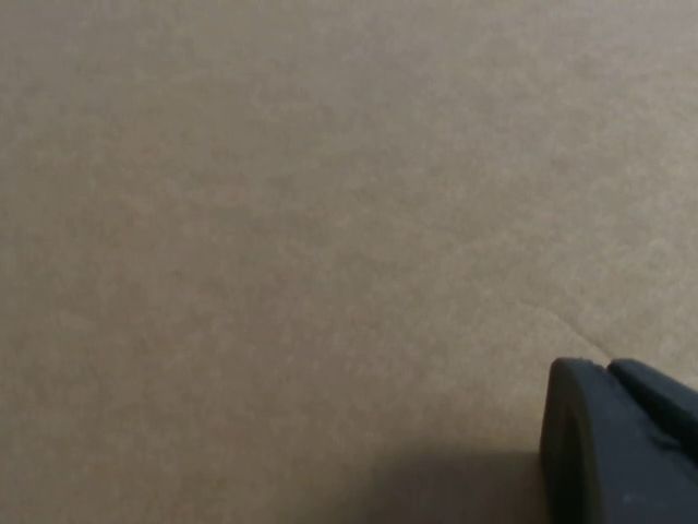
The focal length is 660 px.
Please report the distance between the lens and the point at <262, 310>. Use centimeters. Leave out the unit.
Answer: 14.3
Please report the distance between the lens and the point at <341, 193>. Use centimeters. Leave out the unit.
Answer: 16.8
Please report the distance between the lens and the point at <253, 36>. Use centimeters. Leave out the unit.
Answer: 20.7
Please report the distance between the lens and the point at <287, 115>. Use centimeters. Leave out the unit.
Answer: 18.3
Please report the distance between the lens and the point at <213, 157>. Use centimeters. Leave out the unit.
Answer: 17.2
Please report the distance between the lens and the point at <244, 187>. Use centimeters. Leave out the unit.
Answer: 16.8
